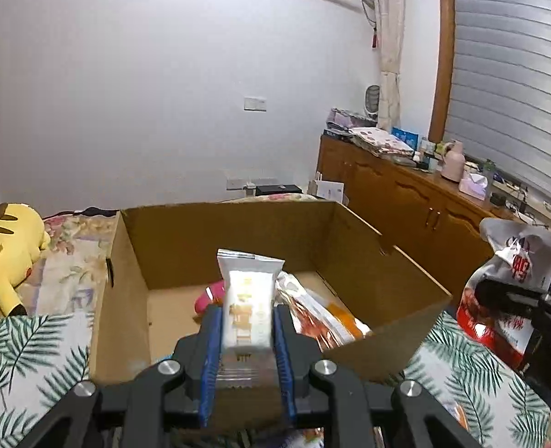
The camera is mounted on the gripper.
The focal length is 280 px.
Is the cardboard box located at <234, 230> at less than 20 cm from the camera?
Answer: No
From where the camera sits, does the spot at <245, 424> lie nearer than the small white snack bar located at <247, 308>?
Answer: No
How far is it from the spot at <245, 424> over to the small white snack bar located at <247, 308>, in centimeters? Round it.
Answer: 15 cm
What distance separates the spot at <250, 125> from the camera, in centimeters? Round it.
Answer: 193 cm
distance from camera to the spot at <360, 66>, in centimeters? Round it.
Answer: 203 cm
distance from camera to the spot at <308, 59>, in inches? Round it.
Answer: 73 in
